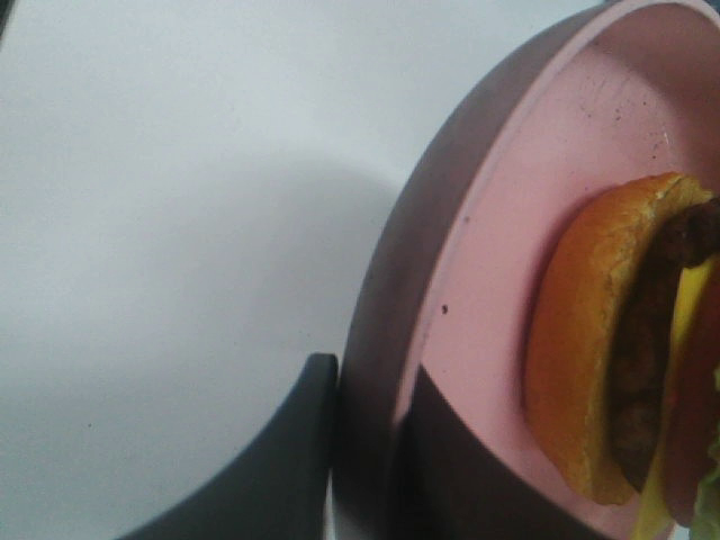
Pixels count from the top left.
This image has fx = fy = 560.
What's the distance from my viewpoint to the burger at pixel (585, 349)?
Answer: 5.8 inches.
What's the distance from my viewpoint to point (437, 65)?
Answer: 13.0 inches.
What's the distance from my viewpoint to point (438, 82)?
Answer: 13.1 inches.
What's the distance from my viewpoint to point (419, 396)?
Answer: 3.9 inches.
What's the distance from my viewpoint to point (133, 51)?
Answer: 8.8 inches.
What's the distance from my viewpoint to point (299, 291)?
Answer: 11.4 inches.
